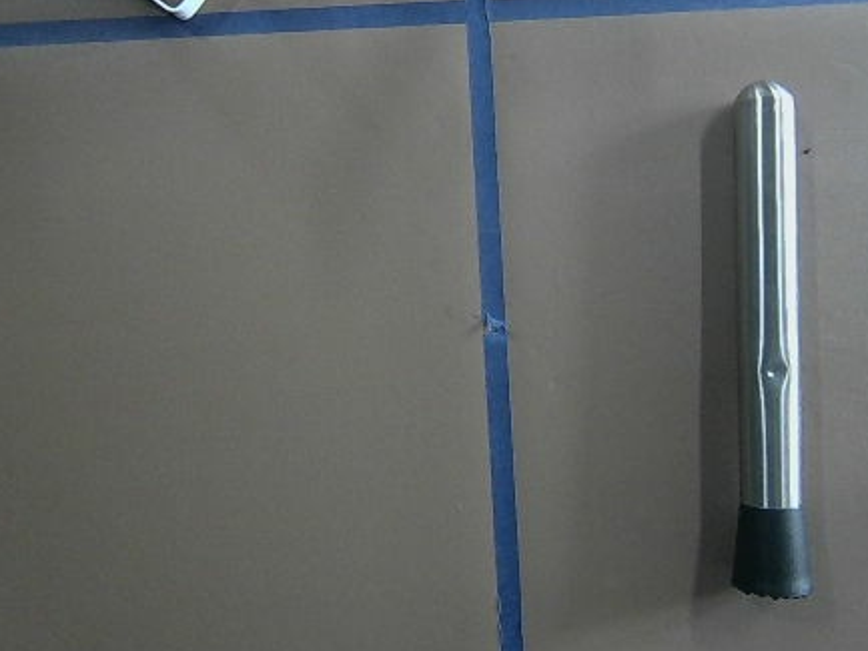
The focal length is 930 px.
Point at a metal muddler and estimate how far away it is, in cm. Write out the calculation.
Position in the image: (772, 555)
Endpoints: (771, 83), (771, 595)
Apparent size = 595 - 83 = 512 px
Real size ≈ 20.7 cm
Distance from the camera = focal length * real size / apparent size = 930 * 20.7 / 512 = 37.6 cm
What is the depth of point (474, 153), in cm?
39.4
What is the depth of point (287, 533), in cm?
39.3
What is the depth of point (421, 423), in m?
0.394
